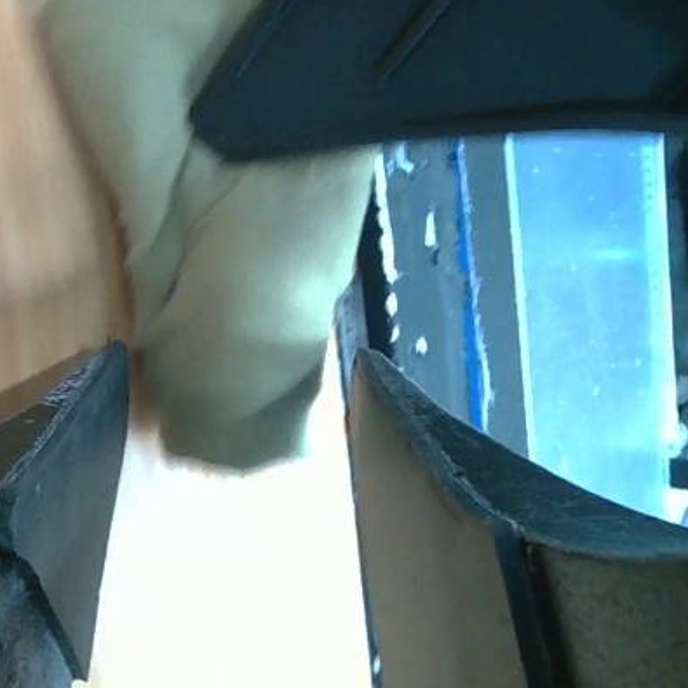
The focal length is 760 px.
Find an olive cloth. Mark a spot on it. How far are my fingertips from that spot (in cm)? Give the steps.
Where the fingertips would meet: at (236, 365), depth: about 14.9 cm
Olive cloth: at (242, 230), depth: about 14.0 cm
Ahead = object depth - fingertip depth = 14.0 - 14.9 = -0.9 cm
Right of the fingertips: about 0.1 cm
Down from the fingertips: about -2.6 cm
Distance = sqrt(ahead^2 + right^2 + down^2) = sqrt((-0.9)^2 + 0.1^2 + (-2.6)^2) = 2.8 cm
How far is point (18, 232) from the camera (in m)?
0.14
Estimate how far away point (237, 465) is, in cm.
15.3
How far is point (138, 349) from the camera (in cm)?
15.7
